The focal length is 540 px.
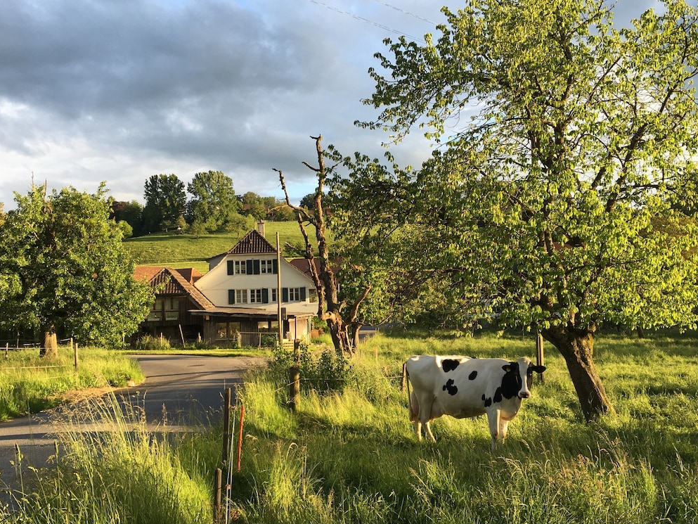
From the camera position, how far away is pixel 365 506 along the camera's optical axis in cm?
525

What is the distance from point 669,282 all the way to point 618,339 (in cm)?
2752

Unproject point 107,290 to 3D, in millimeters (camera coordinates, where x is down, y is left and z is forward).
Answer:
(1084, 9290, 20583)

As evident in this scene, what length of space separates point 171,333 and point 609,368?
123 ft

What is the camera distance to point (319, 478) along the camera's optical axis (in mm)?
6347

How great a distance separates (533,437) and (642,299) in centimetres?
317

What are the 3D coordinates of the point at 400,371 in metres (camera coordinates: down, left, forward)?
(3.20, -1.50, 16.02)

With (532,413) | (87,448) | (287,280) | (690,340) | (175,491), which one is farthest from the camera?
(287,280)

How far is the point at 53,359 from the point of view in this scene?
18.5 metres

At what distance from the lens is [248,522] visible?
4936 millimetres

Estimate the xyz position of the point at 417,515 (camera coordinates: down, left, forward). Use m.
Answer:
(2.46, -0.66, 5.29)

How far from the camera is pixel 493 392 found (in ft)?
28.8

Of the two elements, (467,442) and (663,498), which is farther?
(467,442)

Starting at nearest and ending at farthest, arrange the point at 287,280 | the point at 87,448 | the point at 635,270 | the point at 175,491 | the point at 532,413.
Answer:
the point at 175,491, the point at 87,448, the point at 635,270, the point at 532,413, the point at 287,280

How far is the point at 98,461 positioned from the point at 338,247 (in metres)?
8.39

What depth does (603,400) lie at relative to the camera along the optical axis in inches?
427

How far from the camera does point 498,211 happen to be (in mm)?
8734

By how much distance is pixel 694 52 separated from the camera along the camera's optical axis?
10168mm

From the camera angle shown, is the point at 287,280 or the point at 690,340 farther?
the point at 287,280

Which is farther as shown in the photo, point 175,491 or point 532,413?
point 532,413

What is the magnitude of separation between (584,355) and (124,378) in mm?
15216

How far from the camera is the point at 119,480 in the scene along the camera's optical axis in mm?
4959

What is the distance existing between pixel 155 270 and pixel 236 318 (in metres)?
12.0
